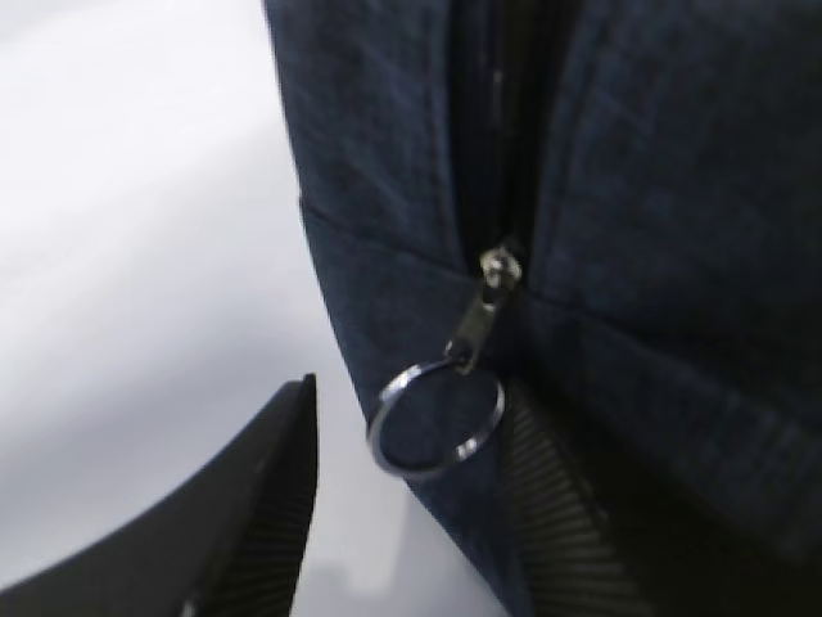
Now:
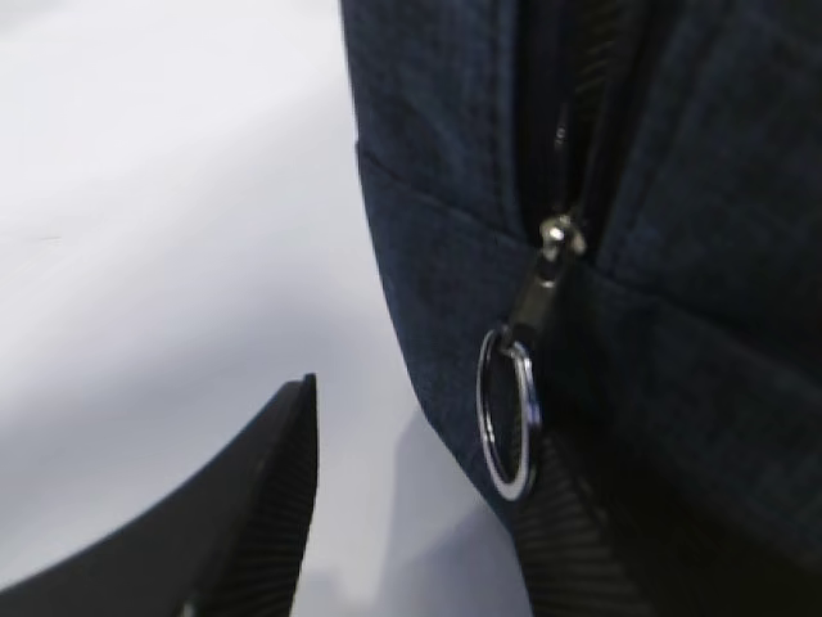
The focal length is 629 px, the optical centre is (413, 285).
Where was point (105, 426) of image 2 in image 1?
[85, 455]
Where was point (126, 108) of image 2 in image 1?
[95, 146]
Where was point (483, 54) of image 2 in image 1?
[421, 133]
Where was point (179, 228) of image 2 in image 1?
[151, 262]
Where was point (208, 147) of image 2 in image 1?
[177, 183]
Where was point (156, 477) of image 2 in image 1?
[136, 502]
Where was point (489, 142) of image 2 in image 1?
[431, 200]
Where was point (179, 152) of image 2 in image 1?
[148, 188]
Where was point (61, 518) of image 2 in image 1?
[45, 545]
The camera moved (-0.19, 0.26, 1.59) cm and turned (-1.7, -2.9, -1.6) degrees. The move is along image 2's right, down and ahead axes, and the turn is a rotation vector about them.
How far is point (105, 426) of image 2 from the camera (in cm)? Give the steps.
Same point in image 1: (85, 455)
Lens distortion: small
Without the rotation = (85, 455) rotated by (1.7, 2.9, 1.6) degrees = (122, 423)
Parallax in x = 122 - 105 = 17 px
Pixels from centre = 122 - 413 = -291 px
Depth = (focal length * move right - pixels from centre * move ahead) / parallax = (629 * (-0.19) - (-291) * 1.59) / 17 = (-119.51 - (-462.69)) / 17 = 343.18 / 17 = 20.2 cm
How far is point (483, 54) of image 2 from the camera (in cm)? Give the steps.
Same point in image 1: (421, 133)
Lens distortion: small
Without the rotation = (421, 133) rotated by (1.7, 2.9, 1.6) degrees = (458, 113)
Parallax in y = 113 - 54 = 59 px
Pixels from centre = 113 - 285 = -172 px
Depth = (focal length * move down - pixels from centre * move ahead) / parallax = (629 * 0.26 - (-172) * 1.59) / 59 = (163.54 - (-273.48)) / 59 = 437.02 / 59 = 7.4 cm
